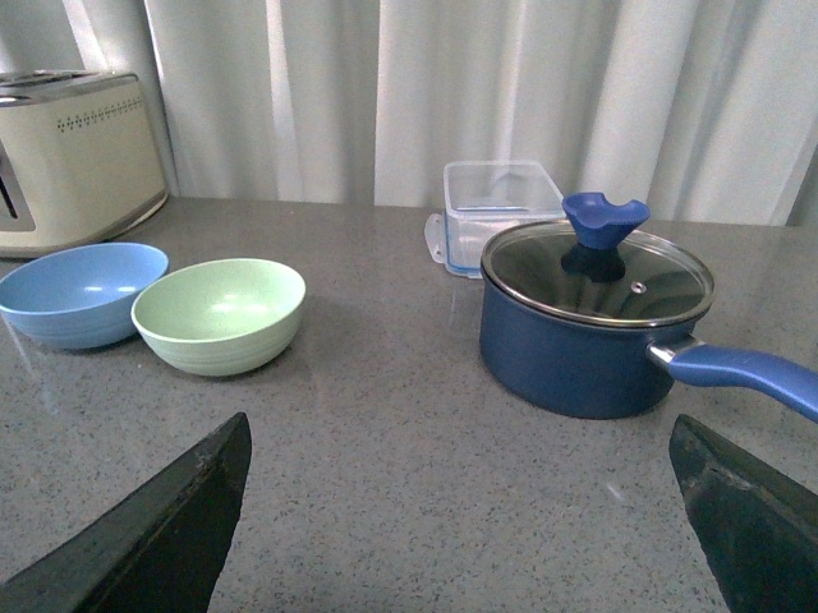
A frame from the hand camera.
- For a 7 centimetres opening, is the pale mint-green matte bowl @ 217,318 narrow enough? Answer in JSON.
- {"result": false}
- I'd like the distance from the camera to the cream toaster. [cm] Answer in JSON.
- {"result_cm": 57.9}
